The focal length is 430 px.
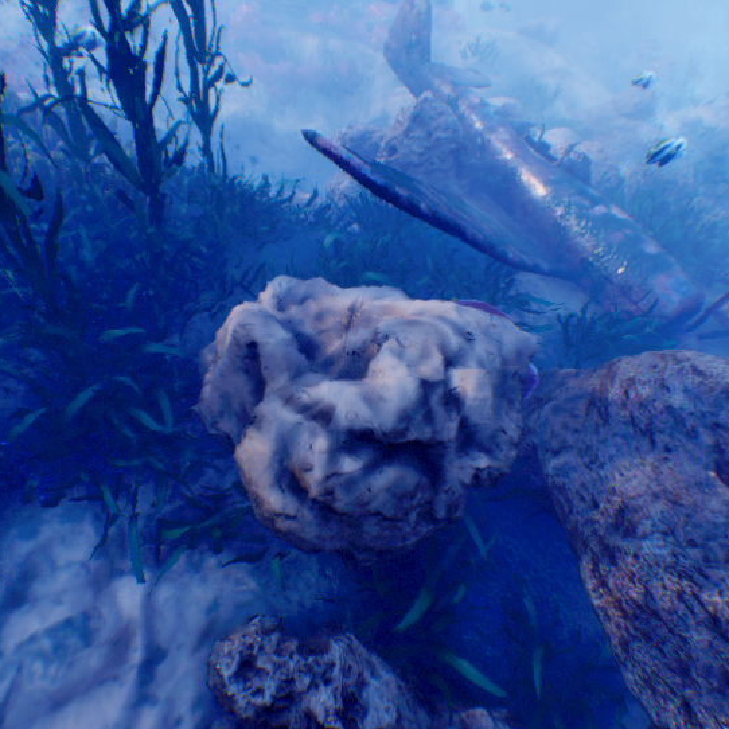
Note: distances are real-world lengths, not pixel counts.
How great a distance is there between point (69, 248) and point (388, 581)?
594 cm

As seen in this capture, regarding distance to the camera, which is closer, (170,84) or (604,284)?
(604,284)

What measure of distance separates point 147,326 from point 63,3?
18.8 metres

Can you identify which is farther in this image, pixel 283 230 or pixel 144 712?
pixel 283 230

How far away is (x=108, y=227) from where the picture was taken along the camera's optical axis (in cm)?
620

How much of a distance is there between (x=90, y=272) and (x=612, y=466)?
6272 millimetres

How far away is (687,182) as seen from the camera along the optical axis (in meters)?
12.9

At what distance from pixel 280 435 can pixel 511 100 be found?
17.5 meters

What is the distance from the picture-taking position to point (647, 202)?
11.1 m

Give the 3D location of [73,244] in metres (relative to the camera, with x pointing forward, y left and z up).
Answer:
(5.63, 4.02, 1.67)

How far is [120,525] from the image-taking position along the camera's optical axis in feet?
14.7

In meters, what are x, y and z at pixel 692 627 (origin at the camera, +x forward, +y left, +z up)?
(3.28, -2.30, -1.85)

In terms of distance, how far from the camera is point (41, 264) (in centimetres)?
390

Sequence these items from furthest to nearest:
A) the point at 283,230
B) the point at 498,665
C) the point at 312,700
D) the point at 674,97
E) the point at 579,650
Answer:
the point at 674,97, the point at 283,230, the point at 579,650, the point at 498,665, the point at 312,700

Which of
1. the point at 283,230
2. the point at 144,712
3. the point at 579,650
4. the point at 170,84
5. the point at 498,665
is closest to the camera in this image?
the point at 144,712

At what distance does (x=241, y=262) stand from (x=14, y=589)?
16.5ft

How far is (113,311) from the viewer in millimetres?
5597

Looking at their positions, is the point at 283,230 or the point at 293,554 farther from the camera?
the point at 283,230

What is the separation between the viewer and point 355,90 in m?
17.7

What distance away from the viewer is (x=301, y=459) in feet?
10.5

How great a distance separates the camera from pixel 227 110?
1535 cm

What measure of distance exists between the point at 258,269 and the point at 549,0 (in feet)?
94.3

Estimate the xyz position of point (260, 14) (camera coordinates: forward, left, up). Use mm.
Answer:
(17090, 4385, 14711)
